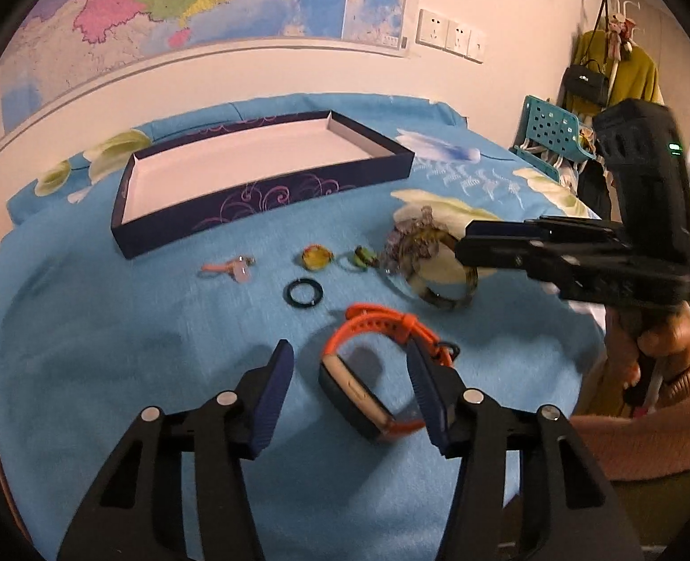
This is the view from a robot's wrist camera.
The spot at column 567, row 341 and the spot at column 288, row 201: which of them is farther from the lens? I think the spot at column 288, row 201.
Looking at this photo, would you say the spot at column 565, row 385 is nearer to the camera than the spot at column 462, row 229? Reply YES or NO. YES
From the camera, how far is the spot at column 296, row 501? The spot at column 296, row 501 sits about 89mm away.
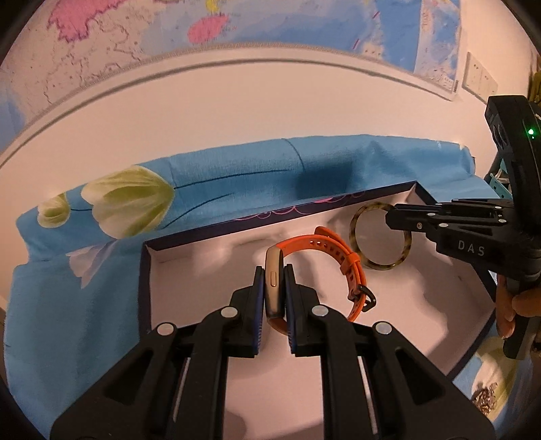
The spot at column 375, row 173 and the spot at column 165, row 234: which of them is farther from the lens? I think the spot at column 375, row 173.
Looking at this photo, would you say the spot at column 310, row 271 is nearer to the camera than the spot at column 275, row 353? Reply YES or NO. NO
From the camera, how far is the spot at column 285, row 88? The spot at column 285, row 88 sits about 190mm away.
